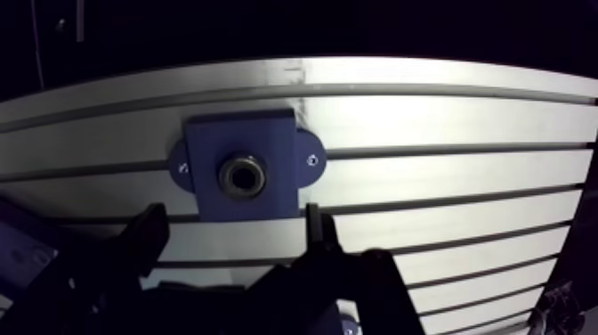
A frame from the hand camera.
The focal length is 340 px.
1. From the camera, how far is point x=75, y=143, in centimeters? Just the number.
24
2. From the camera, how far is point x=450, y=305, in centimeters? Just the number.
35
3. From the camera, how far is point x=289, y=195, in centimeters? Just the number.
24
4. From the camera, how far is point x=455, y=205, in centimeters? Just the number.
29
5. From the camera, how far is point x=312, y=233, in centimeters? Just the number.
14
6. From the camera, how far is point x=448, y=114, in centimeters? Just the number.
25
